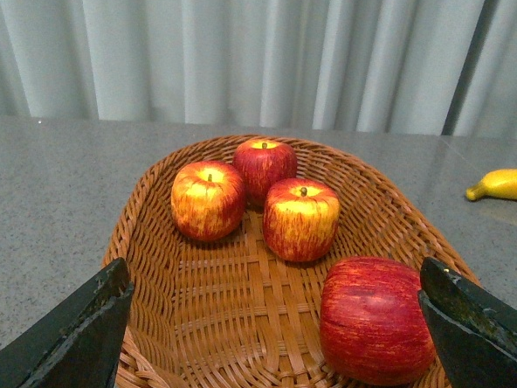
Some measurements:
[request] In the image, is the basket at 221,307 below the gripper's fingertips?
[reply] Yes.
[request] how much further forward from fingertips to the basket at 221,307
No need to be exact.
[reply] 11 centimetres.
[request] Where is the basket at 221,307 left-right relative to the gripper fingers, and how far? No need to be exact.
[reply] Roughly 2 centimetres left for the basket at 221,307.
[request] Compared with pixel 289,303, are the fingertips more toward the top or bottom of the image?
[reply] The fingertips are closer to the top edge than pixel 289,303.
